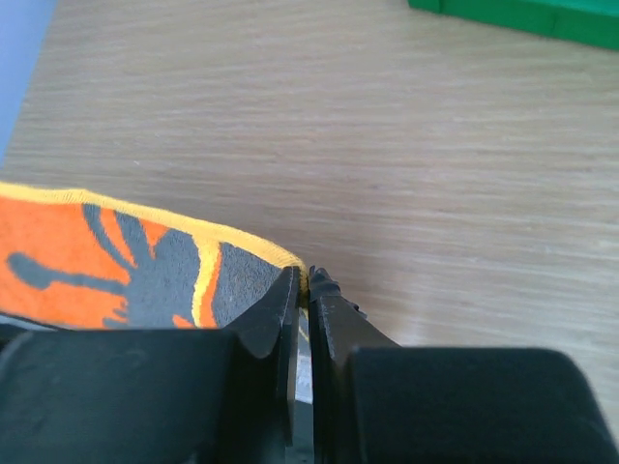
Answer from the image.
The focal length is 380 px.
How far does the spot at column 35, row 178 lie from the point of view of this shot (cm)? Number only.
66.0
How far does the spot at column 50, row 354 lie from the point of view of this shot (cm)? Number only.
3.4
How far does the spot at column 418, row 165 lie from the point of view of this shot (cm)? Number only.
43.1
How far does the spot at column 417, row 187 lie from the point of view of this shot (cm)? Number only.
42.6
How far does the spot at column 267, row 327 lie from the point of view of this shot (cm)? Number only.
8.7
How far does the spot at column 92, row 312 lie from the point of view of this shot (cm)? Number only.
24.6
